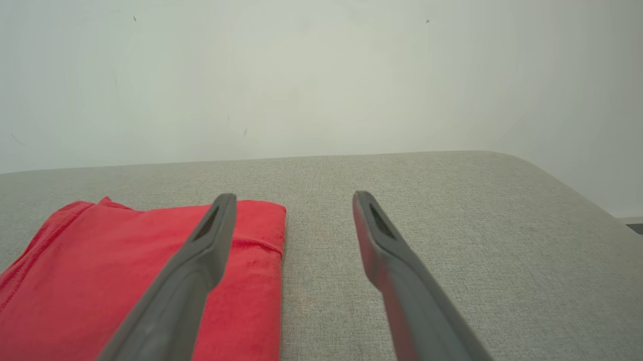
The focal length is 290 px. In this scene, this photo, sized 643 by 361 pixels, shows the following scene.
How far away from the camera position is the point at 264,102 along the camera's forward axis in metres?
0.626

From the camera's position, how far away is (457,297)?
22.7cm

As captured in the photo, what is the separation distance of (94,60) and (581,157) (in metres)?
1.099

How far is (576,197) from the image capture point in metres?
0.375

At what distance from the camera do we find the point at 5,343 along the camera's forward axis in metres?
0.165

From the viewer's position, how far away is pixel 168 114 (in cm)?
63.3

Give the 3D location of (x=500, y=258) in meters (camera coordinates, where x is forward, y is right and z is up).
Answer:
(0.264, 0.159, -0.070)

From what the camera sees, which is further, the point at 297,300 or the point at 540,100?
the point at 540,100

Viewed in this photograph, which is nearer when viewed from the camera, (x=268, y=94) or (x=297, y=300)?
(x=297, y=300)

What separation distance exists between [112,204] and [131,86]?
16.67 inches

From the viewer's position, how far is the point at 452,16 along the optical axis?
1.867 feet

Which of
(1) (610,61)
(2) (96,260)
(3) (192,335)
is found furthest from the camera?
(1) (610,61)

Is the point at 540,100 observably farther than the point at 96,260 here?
Yes

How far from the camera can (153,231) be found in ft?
0.809

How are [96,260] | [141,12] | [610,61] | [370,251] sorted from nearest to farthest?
[370,251]
[96,260]
[141,12]
[610,61]

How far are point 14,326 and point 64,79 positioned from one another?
2.088 feet

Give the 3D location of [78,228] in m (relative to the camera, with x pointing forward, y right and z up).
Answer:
(0.243, -0.216, -0.043)

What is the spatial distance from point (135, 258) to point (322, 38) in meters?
0.514

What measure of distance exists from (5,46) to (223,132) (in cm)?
49.3

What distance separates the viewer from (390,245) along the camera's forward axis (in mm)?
88

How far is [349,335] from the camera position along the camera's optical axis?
0.203 metres

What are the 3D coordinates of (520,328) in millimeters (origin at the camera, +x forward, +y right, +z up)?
(205, 141, -105)

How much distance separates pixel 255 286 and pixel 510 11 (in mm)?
668
